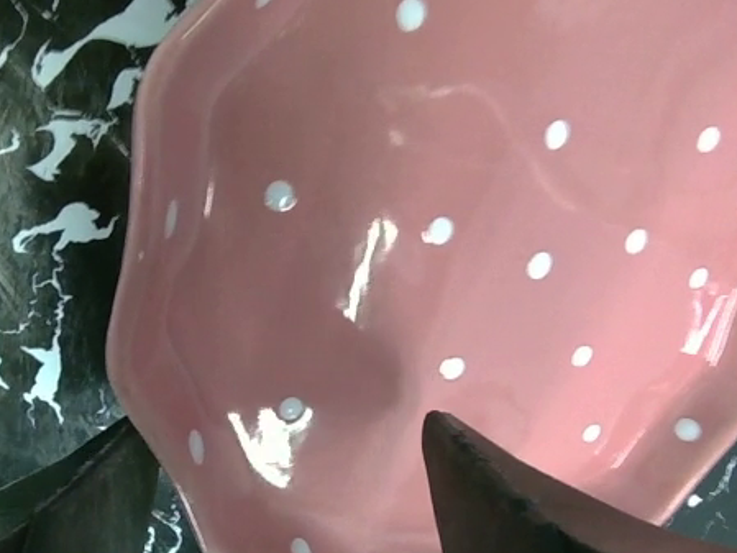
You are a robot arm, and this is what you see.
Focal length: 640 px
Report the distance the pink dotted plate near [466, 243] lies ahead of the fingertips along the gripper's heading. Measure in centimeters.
Approx. 3.2 cm
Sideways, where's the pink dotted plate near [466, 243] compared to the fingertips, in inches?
1.5 in right
